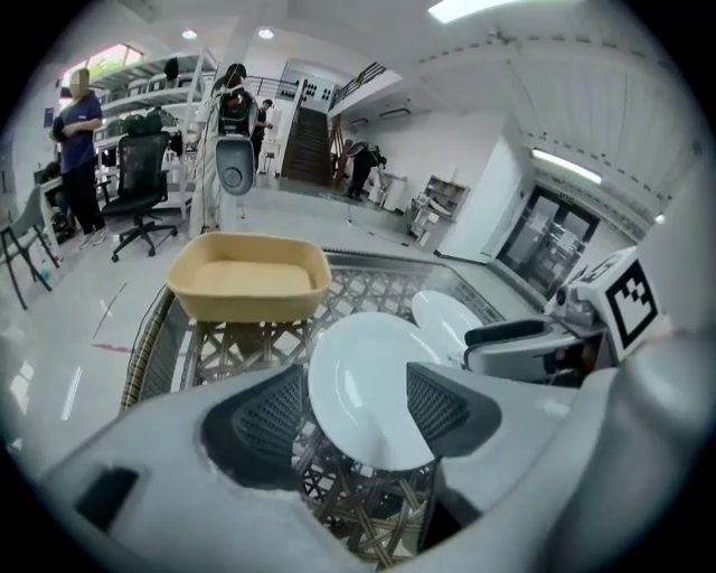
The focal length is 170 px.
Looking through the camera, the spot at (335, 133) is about 457 centimetres away.
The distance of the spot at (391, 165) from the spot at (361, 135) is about 258 centimetres.
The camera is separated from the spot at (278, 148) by 312 centimetres.
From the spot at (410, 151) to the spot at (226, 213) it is 408 centimetres.
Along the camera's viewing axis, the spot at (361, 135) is 502 centimetres out.
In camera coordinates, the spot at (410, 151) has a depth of 334 centimetres.
